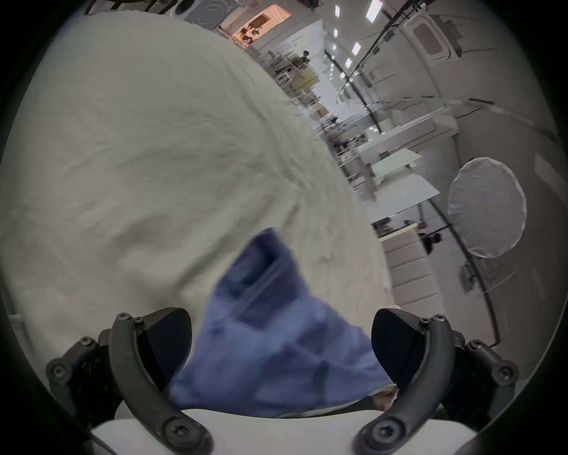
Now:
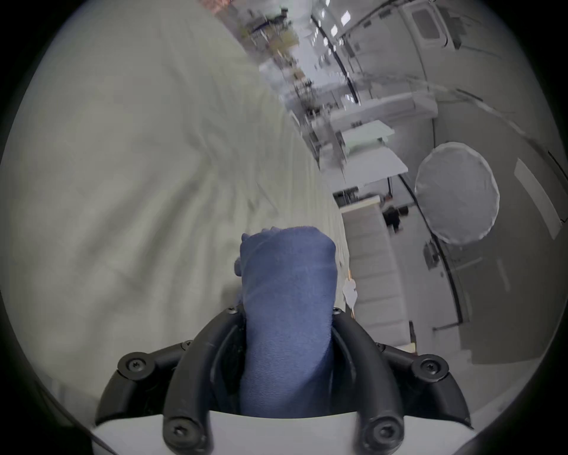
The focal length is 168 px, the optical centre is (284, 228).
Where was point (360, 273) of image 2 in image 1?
[403, 299]
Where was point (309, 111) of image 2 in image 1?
[337, 147]
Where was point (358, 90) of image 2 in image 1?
[381, 120]
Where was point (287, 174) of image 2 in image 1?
[341, 202]
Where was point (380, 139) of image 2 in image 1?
[407, 165]
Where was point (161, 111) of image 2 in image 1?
[256, 133]
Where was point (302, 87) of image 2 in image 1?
[327, 123]
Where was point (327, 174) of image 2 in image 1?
[362, 205]
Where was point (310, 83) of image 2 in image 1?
[334, 119]
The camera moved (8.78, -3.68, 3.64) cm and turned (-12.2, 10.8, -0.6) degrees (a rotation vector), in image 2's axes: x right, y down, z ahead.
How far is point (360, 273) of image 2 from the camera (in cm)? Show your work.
Match in image 1: (403, 299)
Lens distortion: too large to triangulate
Depth by eye ≈ 106.3 cm
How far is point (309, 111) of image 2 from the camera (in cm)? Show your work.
Match in image 1: (337, 147)
Lens distortion: too large to triangulate
Depth by eye ≈ 568.1 cm
